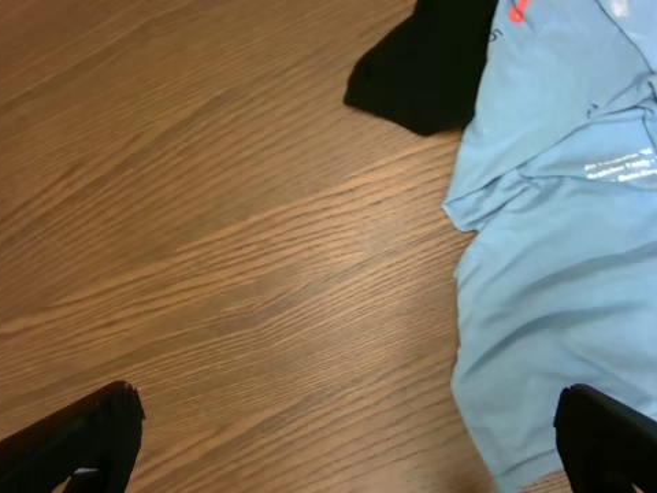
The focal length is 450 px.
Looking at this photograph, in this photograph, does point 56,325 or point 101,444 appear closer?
point 101,444

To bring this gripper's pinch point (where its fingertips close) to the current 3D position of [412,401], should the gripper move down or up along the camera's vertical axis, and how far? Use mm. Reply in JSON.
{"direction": "down", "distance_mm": 94}

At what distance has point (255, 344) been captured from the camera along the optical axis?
395mm

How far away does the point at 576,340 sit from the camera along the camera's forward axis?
0.331 meters

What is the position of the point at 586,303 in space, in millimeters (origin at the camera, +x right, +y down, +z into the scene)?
(199, 44, 332)

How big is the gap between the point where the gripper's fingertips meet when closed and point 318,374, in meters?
0.297

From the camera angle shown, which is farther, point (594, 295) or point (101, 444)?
point (594, 295)

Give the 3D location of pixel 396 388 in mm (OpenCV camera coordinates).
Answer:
(57, 118, 367)

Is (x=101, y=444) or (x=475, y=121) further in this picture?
(x=475, y=121)

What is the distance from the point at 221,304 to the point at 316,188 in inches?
5.32

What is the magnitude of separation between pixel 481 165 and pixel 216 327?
0.876 feet

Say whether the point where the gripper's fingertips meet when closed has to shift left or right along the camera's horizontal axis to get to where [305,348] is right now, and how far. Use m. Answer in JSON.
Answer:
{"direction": "left", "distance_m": 0.023}

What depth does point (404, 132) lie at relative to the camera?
1.234ft

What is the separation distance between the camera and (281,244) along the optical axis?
395 mm

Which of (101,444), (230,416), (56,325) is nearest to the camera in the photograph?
(101,444)

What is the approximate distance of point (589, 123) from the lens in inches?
13.13

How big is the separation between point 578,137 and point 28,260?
1.690 feet

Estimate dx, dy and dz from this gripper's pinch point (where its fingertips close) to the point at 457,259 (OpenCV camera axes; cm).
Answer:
(10.2, -2.4, 26.5)

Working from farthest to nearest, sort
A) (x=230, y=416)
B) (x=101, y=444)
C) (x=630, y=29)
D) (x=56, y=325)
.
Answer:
(x=56, y=325), (x=230, y=416), (x=630, y=29), (x=101, y=444)

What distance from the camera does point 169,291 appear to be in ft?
1.363

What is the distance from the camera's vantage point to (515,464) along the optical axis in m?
0.338

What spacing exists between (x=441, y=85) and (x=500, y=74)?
0.149ft

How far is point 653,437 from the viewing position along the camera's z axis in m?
0.065

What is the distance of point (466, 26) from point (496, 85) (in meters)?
0.057

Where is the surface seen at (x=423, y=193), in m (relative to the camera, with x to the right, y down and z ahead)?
(0.080, -0.044, 0.370)

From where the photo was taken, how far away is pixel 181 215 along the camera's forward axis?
417mm

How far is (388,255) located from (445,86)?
144 millimetres
